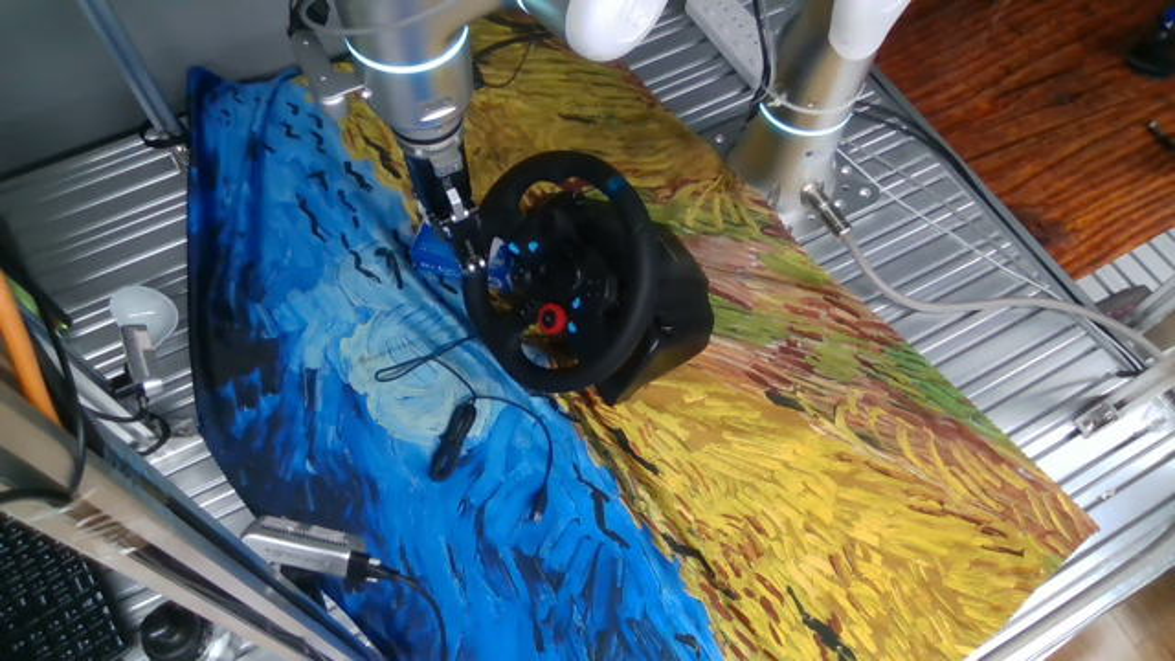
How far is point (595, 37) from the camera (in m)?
0.621
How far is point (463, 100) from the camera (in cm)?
73.8
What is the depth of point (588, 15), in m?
0.606
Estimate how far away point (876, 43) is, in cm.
95.9
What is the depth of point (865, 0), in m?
0.871
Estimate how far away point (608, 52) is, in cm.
64.3
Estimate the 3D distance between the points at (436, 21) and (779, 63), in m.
0.516
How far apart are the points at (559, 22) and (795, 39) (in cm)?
44.9
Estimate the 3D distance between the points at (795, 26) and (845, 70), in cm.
7.7
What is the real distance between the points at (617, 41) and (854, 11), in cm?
37.2
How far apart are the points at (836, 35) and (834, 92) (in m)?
0.093
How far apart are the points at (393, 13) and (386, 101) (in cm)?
10.1
